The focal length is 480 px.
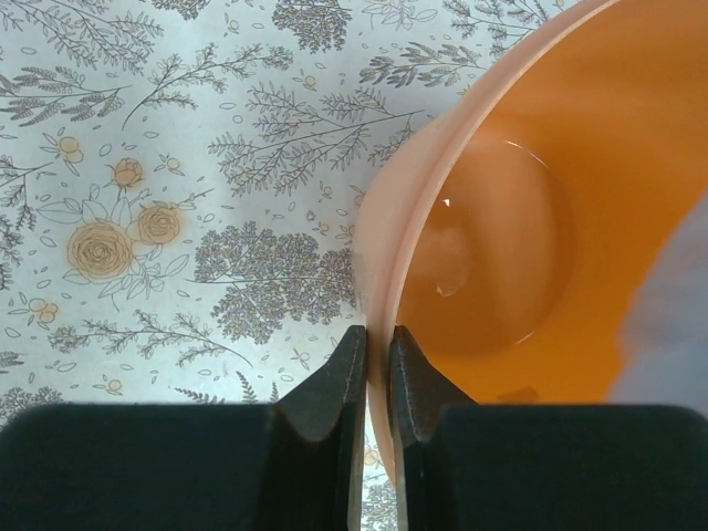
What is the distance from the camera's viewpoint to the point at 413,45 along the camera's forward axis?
37.9cm

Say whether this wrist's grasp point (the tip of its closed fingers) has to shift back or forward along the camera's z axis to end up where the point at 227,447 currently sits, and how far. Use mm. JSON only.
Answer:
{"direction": "back", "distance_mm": 113}

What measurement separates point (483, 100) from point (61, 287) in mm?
308

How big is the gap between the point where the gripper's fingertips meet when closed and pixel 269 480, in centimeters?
10.5

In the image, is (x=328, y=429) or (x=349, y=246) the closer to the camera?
(x=328, y=429)

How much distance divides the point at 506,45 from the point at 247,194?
25.3 cm

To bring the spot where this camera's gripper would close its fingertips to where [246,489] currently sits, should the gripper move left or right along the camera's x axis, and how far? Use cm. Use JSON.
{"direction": "left", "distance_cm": 1.8}

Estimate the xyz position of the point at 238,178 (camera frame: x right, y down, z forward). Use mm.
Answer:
(-83, -63, 351)

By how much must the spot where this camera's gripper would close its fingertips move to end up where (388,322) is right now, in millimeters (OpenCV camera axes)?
(1, -4, -16)

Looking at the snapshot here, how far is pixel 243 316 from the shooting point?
14.02 inches

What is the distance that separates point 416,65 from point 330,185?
0.398ft

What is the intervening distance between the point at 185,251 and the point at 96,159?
8.2cm

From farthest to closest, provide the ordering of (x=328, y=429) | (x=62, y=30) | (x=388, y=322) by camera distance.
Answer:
1. (x=62, y=30)
2. (x=388, y=322)
3. (x=328, y=429)

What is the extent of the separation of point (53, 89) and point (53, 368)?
0.183m

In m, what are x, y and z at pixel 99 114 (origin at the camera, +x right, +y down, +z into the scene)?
(-0.169, -0.100, 0.328)

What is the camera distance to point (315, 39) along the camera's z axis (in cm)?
36.0

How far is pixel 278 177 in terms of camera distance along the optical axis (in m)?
0.358

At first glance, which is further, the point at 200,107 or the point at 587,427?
the point at 200,107

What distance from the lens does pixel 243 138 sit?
351 millimetres

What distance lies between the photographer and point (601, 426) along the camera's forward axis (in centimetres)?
3.2

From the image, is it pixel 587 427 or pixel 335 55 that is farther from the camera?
pixel 335 55

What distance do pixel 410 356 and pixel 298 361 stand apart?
26.5cm

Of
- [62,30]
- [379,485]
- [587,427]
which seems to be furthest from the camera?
[379,485]

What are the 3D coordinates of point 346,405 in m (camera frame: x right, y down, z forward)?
(-0.001, 0.026, 0.088)

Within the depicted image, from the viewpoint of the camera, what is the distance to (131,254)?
1.102ft

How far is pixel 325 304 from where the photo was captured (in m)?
0.370

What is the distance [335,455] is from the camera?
74 millimetres
